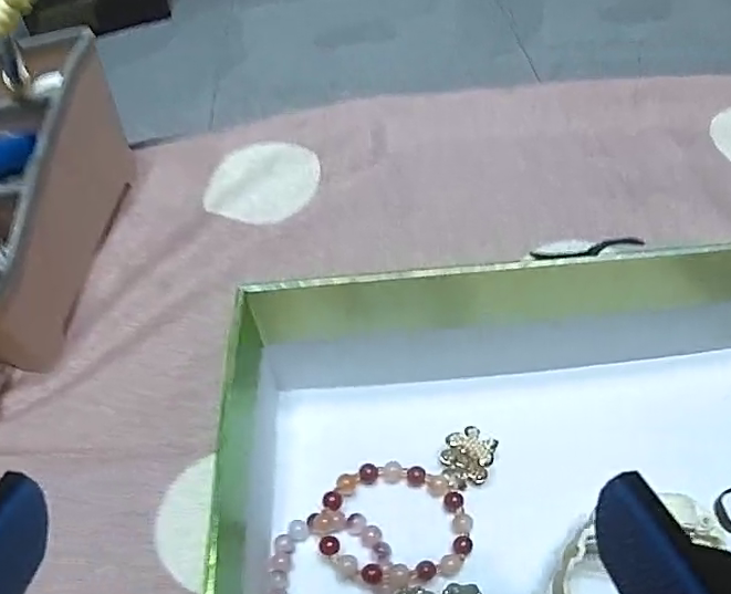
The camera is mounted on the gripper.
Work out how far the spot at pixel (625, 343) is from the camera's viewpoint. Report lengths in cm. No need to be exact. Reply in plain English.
It's 28 cm away.

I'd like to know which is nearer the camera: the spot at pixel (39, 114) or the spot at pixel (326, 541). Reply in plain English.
The spot at pixel (326, 541) is in front.

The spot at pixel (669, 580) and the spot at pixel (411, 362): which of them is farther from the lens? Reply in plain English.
It would be the spot at pixel (411, 362).

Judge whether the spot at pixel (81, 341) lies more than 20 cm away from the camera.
Yes.

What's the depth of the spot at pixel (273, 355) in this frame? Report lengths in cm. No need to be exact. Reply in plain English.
Around 28 cm.

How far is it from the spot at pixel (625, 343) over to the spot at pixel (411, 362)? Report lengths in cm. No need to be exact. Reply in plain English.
Best guess: 9 cm.

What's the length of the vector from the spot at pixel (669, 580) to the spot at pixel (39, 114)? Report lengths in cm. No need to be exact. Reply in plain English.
Close to 35 cm.

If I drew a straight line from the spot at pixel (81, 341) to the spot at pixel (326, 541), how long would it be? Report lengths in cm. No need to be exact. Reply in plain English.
Estimated: 17 cm.

